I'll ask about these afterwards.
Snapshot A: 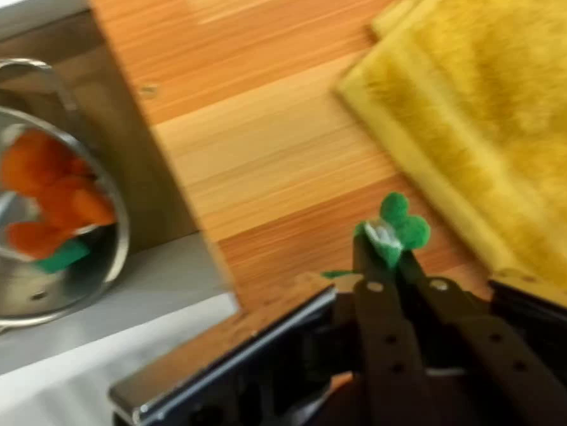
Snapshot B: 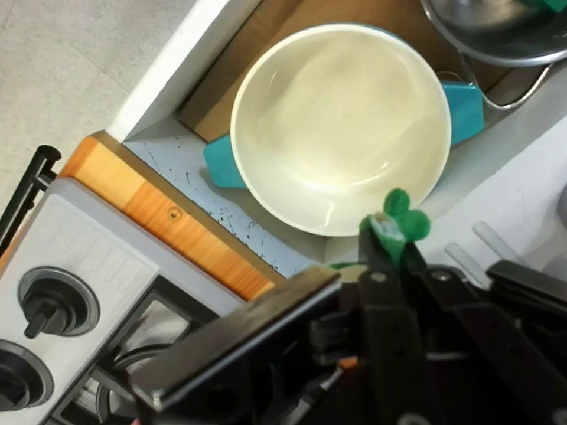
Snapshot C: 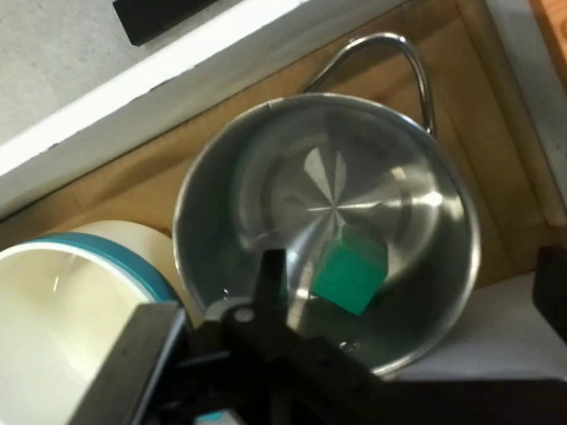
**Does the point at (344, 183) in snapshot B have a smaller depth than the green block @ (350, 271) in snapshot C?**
No.

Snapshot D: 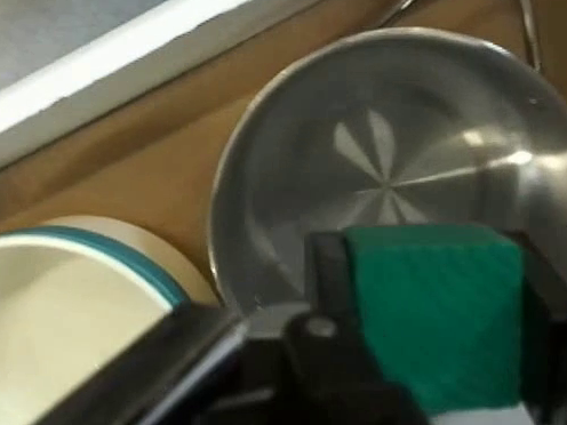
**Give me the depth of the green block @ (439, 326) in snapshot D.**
0.131 m.

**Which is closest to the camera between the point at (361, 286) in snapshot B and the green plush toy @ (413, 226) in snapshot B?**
The point at (361, 286) in snapshot B.

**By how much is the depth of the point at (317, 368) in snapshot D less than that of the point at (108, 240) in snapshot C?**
0.125 m.

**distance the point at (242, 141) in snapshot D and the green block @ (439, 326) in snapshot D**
0.151 m.

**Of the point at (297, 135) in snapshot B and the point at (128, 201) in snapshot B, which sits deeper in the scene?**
The point at (297, 135) in snapshot B.

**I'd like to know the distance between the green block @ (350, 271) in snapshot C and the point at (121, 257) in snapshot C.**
0.106 m.

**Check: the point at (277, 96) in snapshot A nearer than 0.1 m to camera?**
No.

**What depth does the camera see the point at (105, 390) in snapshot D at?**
0.109 m.

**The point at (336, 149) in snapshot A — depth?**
0.214 m.

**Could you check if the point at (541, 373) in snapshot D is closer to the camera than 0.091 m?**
No.

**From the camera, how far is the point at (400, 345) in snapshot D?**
0.125 m.

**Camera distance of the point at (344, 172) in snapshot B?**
0.297 m.

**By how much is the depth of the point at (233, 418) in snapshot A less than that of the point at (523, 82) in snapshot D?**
0.175 m.

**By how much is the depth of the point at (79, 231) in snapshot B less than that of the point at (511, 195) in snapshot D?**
0.041 m.

